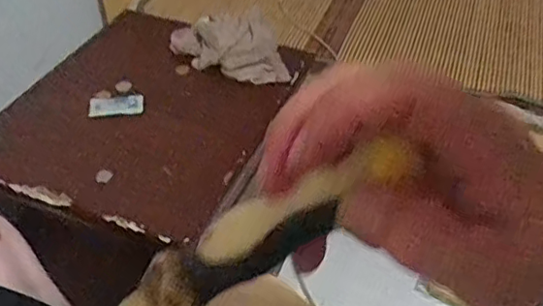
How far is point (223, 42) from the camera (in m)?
0.77
